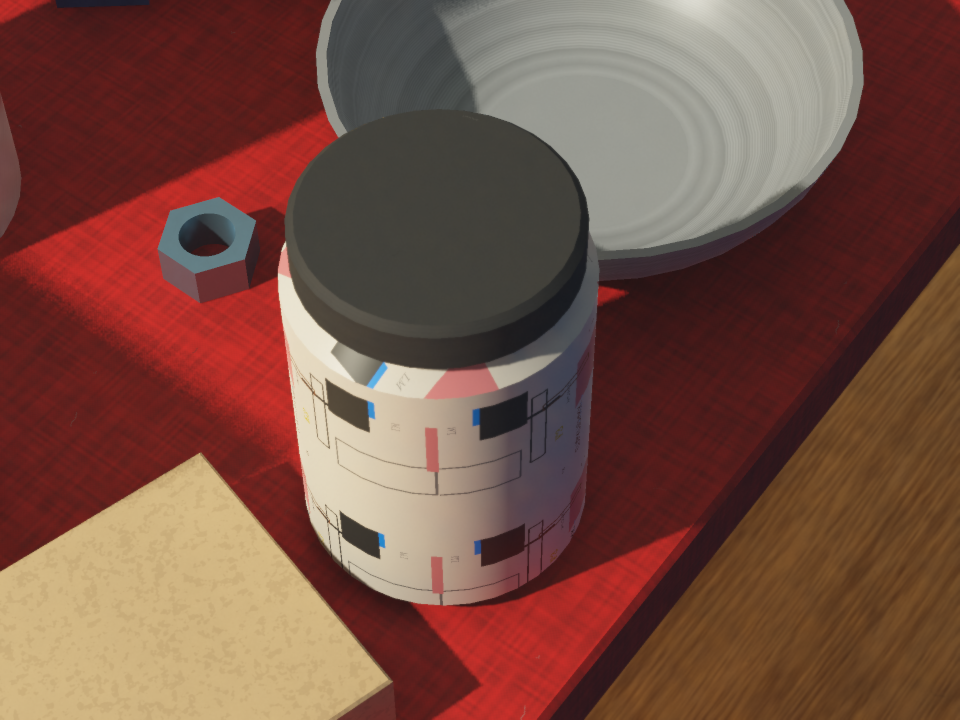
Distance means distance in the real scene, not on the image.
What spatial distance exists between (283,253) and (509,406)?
0.07 m

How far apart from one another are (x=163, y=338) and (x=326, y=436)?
116mm

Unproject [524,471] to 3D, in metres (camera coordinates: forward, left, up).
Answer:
(0.492, -0.011, -0.027)

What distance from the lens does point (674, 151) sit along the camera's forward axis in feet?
2.06

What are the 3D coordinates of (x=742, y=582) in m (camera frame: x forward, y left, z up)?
(1.425, -0.181, -0.153)

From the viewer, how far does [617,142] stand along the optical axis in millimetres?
631

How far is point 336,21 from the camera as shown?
0.61m

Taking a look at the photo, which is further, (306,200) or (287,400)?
(287,400)

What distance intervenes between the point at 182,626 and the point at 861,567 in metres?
0.99

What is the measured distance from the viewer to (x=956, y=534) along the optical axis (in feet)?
4.75

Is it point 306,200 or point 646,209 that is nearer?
point 306,200

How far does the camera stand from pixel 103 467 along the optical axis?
0.56m

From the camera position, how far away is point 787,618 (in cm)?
140.8

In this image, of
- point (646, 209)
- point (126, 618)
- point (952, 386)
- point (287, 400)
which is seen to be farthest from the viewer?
point (952, 386)

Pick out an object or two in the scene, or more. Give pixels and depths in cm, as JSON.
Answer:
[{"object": "nut", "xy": [205, 231], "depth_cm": 60.7}, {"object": "jar", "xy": [441, 352], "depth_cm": 45.1}]

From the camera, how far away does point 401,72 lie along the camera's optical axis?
63.2 centimetres

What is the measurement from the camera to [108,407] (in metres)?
0.58

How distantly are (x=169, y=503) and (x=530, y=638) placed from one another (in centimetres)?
9.9
